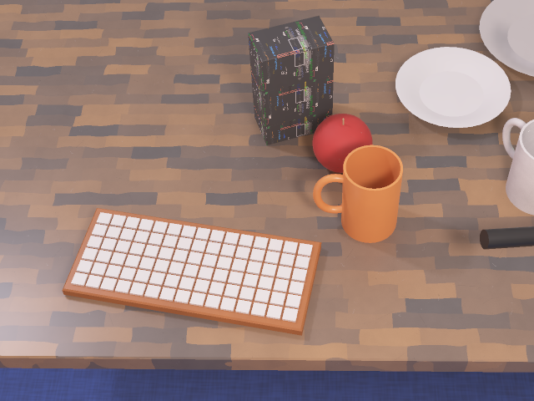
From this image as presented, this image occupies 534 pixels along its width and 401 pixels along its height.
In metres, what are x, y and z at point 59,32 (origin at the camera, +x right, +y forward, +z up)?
(-0.330, 1.391, 0.266)

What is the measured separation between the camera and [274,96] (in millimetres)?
1155

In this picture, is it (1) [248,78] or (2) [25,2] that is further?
(2) [25,2]

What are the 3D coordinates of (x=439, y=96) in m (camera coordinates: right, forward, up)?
(0.249, 1.264, 0.150)

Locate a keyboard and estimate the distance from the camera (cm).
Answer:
(196, 271), 108.1 cm

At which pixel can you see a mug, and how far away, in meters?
(363, 204), 1.057 meters

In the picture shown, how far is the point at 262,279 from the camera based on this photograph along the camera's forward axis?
3.510ft

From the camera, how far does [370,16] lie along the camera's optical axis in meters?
1.384

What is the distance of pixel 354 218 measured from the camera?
1088 mm

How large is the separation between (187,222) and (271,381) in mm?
717

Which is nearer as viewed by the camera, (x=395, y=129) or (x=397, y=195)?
(x=397, y=195)

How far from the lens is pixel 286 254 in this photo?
109.1 centimetres

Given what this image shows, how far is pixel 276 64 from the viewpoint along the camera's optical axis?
1112mm

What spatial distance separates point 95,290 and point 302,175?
318 millimetres

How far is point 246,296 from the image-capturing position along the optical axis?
1056 millimetres

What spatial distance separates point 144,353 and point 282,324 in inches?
6.55

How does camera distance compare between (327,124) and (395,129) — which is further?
(395,129)

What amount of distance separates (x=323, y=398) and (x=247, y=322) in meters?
0.742

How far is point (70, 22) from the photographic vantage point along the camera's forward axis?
140.6cm
